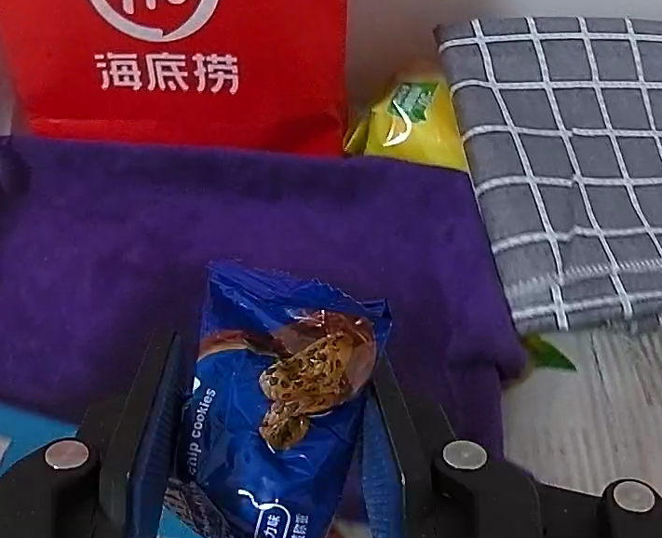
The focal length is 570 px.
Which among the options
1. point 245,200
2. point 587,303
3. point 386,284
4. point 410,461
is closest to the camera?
point 410,461

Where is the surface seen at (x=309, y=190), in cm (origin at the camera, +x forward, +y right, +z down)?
(36.7, -1.4, -5.1)

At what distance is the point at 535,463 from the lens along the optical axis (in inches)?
10.55

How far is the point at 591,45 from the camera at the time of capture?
37.4cm

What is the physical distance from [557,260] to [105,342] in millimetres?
257

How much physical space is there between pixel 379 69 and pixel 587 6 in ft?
0.606

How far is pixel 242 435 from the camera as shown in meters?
0.097

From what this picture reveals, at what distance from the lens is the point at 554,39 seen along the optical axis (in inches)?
14.74

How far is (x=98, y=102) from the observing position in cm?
34.9

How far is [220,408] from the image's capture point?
3.96 inches

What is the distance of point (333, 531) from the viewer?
0.245 metres

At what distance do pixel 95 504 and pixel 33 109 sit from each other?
364 mm

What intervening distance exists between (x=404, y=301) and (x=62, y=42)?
0.867ft

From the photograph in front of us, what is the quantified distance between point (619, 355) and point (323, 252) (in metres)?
0.194

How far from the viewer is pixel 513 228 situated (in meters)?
0.320

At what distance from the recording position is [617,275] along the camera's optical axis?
31.0 centimetres

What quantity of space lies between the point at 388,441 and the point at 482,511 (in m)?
0.021

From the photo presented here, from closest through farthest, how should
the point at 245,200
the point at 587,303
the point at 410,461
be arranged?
the point at 410,461 < the point at 587,303 < the point at 245,200

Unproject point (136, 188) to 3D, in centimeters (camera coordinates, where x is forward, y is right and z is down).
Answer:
(36.9, -13.1, -5.3)

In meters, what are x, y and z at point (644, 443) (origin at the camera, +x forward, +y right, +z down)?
(0.273, 0.174, 0.100)

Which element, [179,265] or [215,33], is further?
[179,265]

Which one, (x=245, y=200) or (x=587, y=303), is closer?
(x=587, y=303)

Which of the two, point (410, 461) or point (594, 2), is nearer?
point (410, 461)
